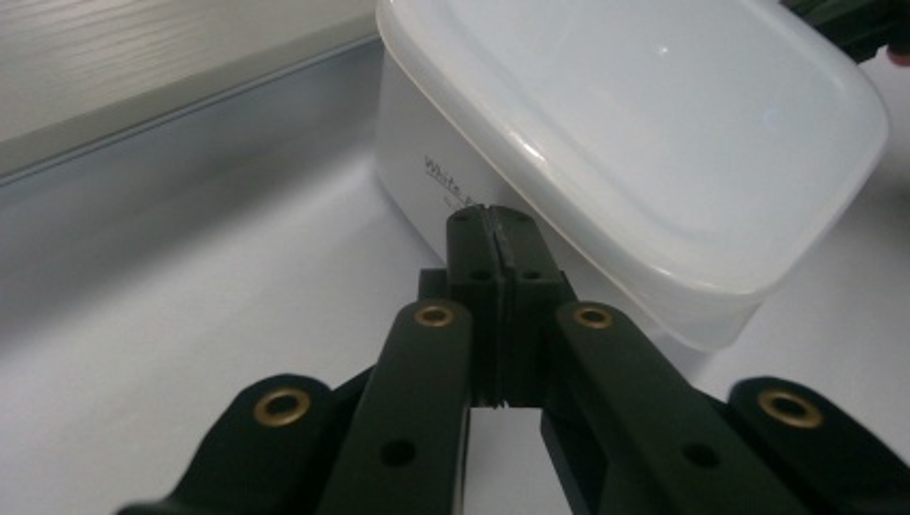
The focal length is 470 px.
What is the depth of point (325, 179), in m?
0.15
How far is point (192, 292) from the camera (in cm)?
12.4
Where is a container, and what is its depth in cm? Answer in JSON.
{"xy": [670, 123], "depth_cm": 11.2}
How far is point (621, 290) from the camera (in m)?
0.09
